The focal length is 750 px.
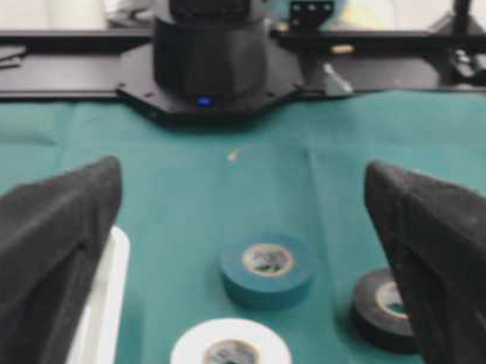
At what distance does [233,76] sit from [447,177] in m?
0.23

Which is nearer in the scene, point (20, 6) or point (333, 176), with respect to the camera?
point (333, 176)

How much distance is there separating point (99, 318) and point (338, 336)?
0.17 meters

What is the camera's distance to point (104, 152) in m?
0.73

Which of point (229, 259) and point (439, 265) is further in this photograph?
point (229, 259)

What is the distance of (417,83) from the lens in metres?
0.87

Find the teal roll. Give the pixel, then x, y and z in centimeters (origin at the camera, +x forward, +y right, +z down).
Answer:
(249, 287), at (54.8, 0.4, 7.6)

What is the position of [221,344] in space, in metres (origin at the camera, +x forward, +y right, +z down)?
(0.503, -0.014, 0.107)

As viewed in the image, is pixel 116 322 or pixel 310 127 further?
pixel 310 127

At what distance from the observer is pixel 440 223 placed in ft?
0.42

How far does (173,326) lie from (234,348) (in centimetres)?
5.6

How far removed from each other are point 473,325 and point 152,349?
0.41 m

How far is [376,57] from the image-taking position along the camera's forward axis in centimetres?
93.6

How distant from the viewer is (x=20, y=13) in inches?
118.73

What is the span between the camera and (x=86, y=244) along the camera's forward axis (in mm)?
147

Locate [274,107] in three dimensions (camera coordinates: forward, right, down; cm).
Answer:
(78.9, 3.4, -7.8)

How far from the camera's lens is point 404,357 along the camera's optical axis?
52.0 centimetres

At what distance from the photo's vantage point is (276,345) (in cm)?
49.7
